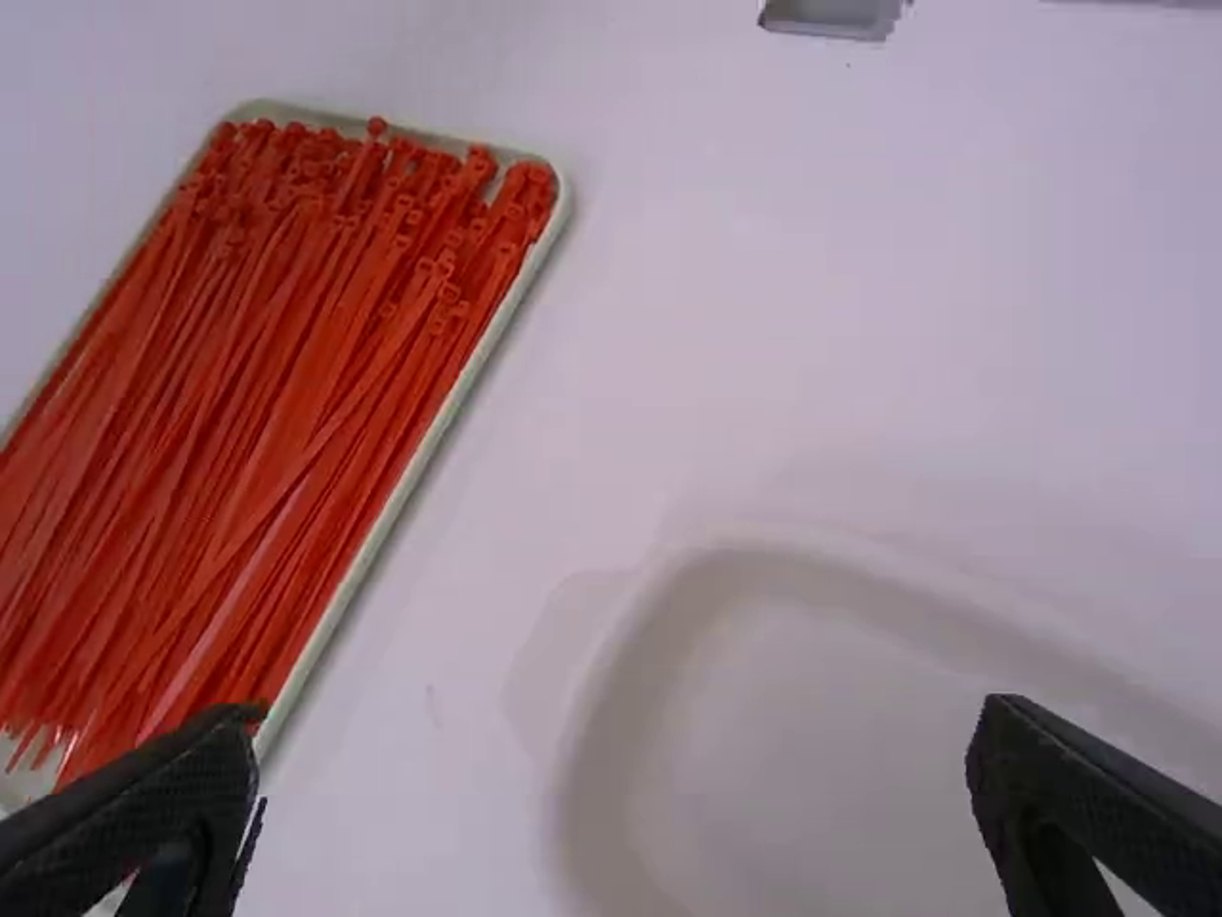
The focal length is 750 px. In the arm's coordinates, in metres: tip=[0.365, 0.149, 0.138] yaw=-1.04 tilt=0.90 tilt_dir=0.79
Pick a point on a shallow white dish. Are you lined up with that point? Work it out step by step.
Shallow white dish: at (821, 726)
Spot straight below the gripper: (778, 769)
Error right in the image ≈ 0.015 m
Error up in the image ≈ 0.012 m
Image right, in the arm's axes = (cos(yaw), sin(yaw)) = (cos(-1.04), sin(-1.04)) = (0.506, -0.862)
Image up, in the arm's axes = (-sin(yaw), cos(yaw)) = (0.862, 0.506)
Move = error right × image right + error up × image up = 0.015 × (0.506, -0.862) + 0.012 × (0.862, 0.506) = (0.018, -0.007) m
Goal = tip + move = (0.365, 0.149) + (0.018, -0.007) = (0.383, 0.142) m
Length of the move = √(0.018² + (-0.007)²) = 0.019 m
Lined up (within 0.02 m)? 0.019 < 0.02, so yes
